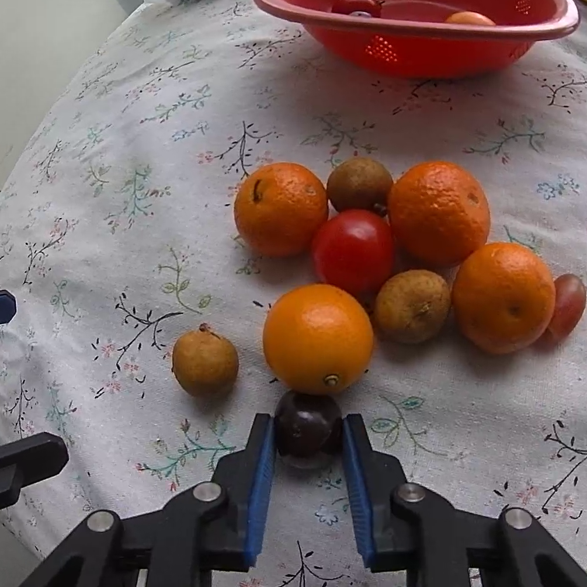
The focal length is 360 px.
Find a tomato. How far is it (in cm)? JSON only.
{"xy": [352, 249], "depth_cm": 11.6}
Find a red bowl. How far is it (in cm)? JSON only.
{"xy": [459, 49], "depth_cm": 11.6}
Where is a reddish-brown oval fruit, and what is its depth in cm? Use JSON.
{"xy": [569, 289], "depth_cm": 10.5}
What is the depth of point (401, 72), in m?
0.148
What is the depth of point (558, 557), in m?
0.051
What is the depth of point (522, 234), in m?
0.126
